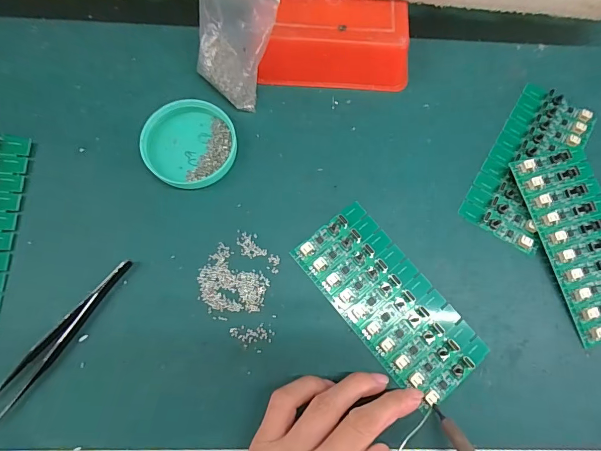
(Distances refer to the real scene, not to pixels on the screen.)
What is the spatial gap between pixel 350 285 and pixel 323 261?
0.03 meters

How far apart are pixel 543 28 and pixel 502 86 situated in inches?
2.96

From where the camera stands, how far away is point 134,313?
25.4cm

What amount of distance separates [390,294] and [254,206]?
117 millimetres

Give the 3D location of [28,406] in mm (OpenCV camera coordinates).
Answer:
(-166, 111, 236)

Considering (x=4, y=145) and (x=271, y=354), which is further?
(x=4, y=145)

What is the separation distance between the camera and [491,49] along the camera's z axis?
311 mm

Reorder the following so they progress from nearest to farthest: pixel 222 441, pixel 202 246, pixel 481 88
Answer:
pixel 222 441 → pixel 202 246 → pixel 481 88

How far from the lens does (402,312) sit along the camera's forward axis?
0.25 m

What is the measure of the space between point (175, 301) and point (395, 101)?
0.23 metres

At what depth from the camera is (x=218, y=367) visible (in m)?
0.24

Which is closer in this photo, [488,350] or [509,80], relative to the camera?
[488,350]

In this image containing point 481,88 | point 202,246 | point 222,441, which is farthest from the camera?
point 481,88

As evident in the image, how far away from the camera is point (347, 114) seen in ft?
0.97

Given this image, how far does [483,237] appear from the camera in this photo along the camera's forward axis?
0.27 m

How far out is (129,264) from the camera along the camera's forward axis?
25.9 centimetres

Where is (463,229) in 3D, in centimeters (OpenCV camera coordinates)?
(12.2, 0.3, 26.8)

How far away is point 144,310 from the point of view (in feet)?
0.83

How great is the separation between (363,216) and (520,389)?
15.7cm

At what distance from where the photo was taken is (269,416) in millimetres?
211

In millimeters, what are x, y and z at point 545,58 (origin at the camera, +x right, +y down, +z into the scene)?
(212, -144, 308)

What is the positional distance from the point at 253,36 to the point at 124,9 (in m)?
0.15

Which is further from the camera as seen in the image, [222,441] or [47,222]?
[47,222]
